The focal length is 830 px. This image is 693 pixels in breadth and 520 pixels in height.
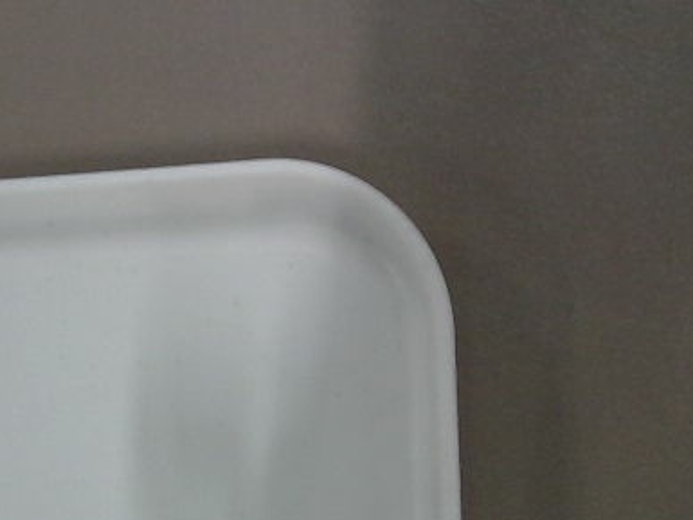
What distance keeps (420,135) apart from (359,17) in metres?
0.03

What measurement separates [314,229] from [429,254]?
0.079 ft

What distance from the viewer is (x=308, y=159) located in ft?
0.57

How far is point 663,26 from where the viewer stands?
164 millimetres

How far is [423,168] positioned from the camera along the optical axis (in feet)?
0.56

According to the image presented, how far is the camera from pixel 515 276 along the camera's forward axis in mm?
164

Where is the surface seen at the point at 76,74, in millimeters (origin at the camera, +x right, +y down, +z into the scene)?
(-60, -41, 184)

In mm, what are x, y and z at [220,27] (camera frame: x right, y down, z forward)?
(-27, -50, 179)

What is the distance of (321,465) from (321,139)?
0.218 feet

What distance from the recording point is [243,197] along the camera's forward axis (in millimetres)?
170

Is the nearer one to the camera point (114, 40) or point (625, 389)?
point (625, 389)

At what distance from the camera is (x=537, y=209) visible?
165mm

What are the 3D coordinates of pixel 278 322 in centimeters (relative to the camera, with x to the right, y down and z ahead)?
(-1.4, 1.3, 16.9)

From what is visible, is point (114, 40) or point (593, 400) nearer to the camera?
point (593, 400)

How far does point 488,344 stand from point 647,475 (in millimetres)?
38

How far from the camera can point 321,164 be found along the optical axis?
173mm

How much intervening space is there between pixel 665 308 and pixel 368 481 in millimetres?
66

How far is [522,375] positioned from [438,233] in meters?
0.03

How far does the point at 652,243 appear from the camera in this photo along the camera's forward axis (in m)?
0.16

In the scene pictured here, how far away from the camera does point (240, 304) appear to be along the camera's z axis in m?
0.17
